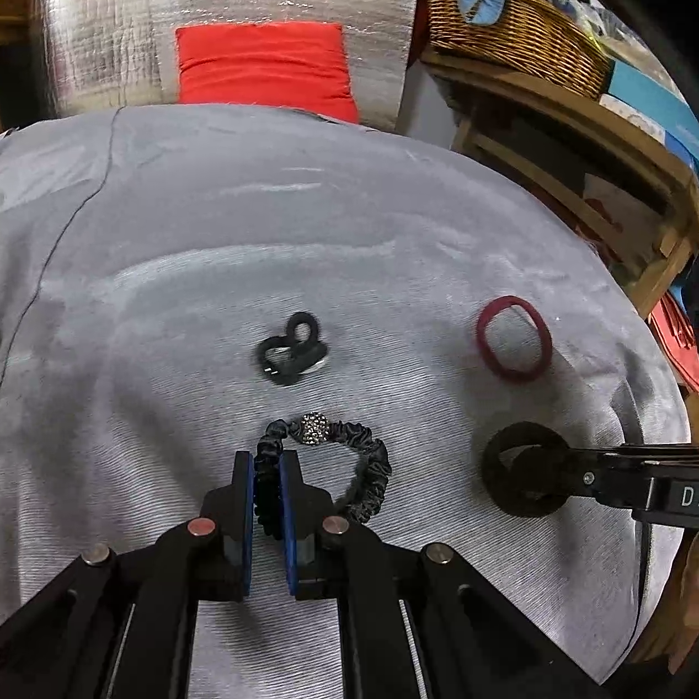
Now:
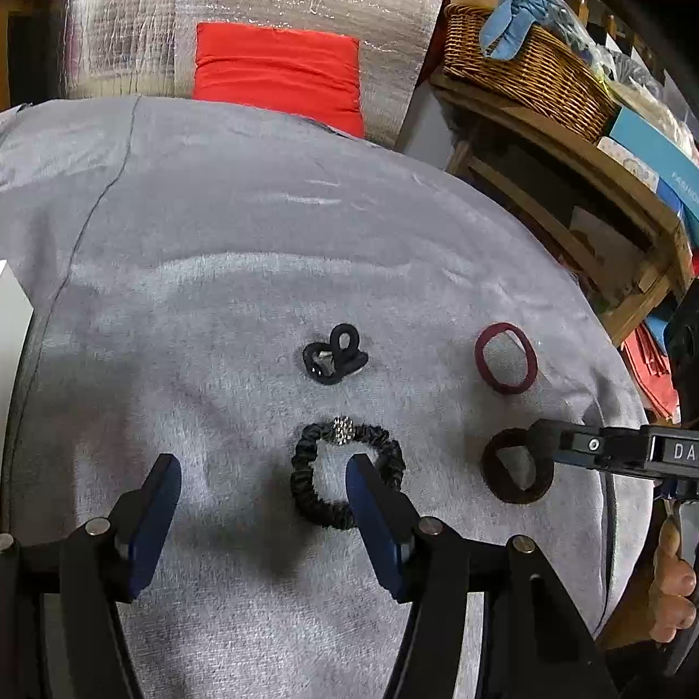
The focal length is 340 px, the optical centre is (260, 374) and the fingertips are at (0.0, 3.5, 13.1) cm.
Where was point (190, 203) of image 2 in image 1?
[162, 206]
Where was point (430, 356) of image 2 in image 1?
[417, 342]
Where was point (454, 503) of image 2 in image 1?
[443, 518]
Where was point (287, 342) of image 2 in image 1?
[242, 339]
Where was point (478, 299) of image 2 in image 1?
[478, 273]
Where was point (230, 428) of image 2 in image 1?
[170, 439]
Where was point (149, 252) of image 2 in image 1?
[114, 260]
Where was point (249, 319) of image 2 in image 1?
[203, 318]
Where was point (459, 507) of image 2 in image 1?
[450, 521]
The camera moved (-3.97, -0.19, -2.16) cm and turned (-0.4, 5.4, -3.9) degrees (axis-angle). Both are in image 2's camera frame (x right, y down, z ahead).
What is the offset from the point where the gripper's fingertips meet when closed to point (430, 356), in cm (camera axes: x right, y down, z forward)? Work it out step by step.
Same point in image 1: (417, 342)
Lens distortion: too large to triangulate
Depth: about 20.1 cm
Right of the camera: about 11.0 cm
Down from the camera: about -1.2 cm
From the fingertips = (right, down, depth) - fingertips = (11.0, -1.2, 20.1) - (0.0, 3.5, 13.1) = (11.0, -4.7, 7.0) cm
Would closing now pinch that exact spot? no
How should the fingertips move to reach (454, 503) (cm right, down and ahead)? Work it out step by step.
Same point in image 1: (443, 518)
Lens distortion: too large to triangulate
Depth: about 14.6 cm
Right of the camera: about 10.0 cm
Down from the camera: about 6.7 cm
From the fingertips = (right, down, depth) - fingertips = (10.0, 6.7, 14.6) - (0.0, 3.5, 13.1) = (10.0, 3.2, 1.5) cm
Would closing now pinch that exact spot? no
